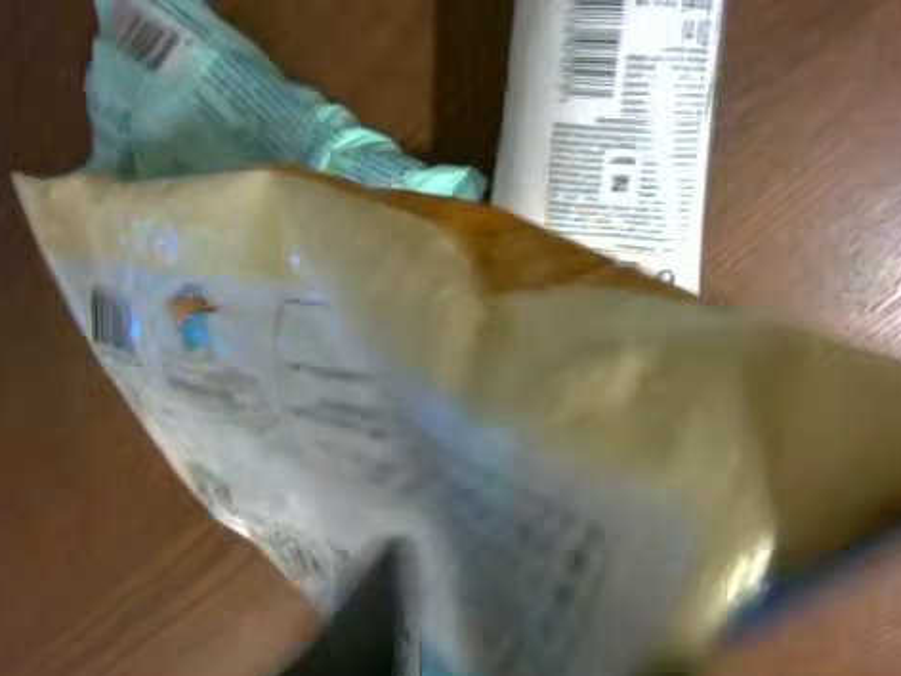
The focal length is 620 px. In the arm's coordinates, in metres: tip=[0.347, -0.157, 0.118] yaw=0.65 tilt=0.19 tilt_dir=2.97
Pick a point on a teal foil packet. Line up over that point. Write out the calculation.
Teal foil packet: pixel (216, 115)
Spot straight below the gripper: (527, 341)
Gap right in the picture ~ -0.091 m
Gap up in the picture ~ 0.072 m
Picture right, in the arm's axes = (cos(yaw), sin(yaw)) = (cos(0.65), sin(0.65)) = (0.796, 0.605)
Picture up, in the arm's axes = (-sin(yaw), cos(yaw)) = (-0.605, 0.796)
Move = gap right * picture right + gap up * picture up = -0.091 * (0.796, 0.605) + 0.072 * (-0.605, 0.796) = (-0.116, 0.002) m
Goal = tip + move = (0.347, -0.157) + (-0.116, 0.002) = (0.231, -0.155) m
Length of the move = sqrt((-0.116)**2 + 0.002**2) = 0.116 m
Lined up before the move (within 0.02 m)? 0.116 >= 0.02, so no
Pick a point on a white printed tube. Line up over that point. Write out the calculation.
White printed tube: pixel (607, 115)
Spot straight below the gripper: (527, 341)
Gap right in the picture ~ 0.020 m
Gap up in the picture ~ 0.070 m
Picture right, in the arm's axes = (cos(yaw), sin(yaw)) = (cos(0.65), sin(0.65)) = (0.796, 0.605)
Picture up, in the arm's axes = (-sin(yaw), cos(yaw)) = (-0.605, 0.796)
Move = gap right * picture right + gap up * picture up = 0.020 * (0.796, 0.605) + 0.070 * (-0.605, 0.796) = (-0.026, 0.068) m
Goal = tip + move = (0.347, -0.157) + (-0.026, 0.068) = (0.321, -0.089) m
Length of the move = sqrt((-0.026)**2 + 0.068**2) = 0.073 m
Lined up before the move (within 0.02 m)? 0.073 >= 0.02, so no
